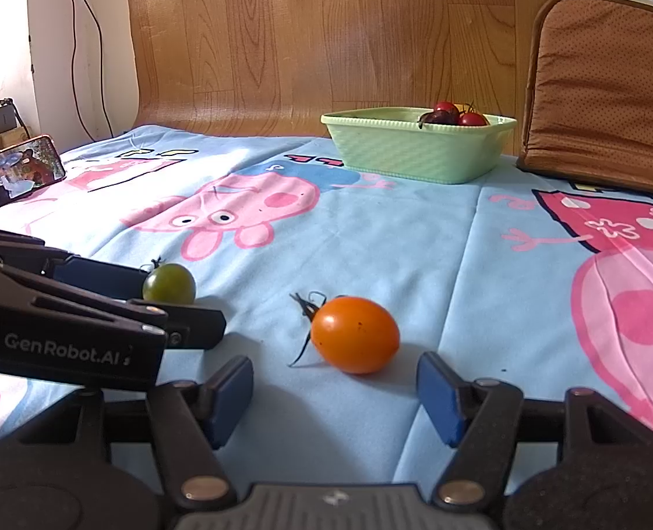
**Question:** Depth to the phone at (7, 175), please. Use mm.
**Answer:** Looks like 425 millimeters.

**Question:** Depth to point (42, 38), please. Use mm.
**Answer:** Looks like 642 millimeters.

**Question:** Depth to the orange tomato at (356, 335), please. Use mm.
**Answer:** Looks like 160 millimeters.

